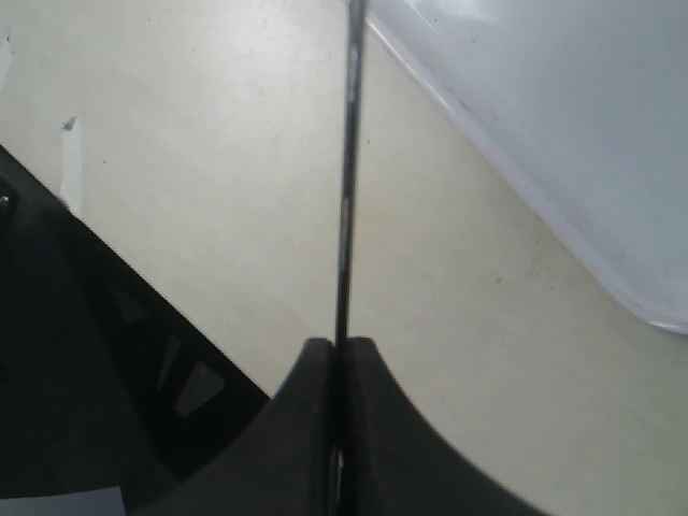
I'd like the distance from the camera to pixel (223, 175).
292 millimeters

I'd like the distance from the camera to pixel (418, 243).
236 millimeters

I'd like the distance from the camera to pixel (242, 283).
282 millimeters

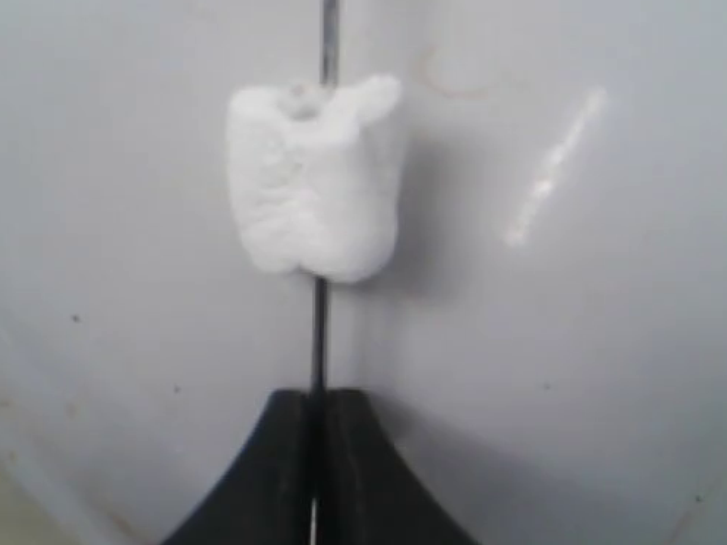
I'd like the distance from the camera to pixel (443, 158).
109 millimeters

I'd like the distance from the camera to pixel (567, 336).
118 millimeters

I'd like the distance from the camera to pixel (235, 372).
120 millimeters

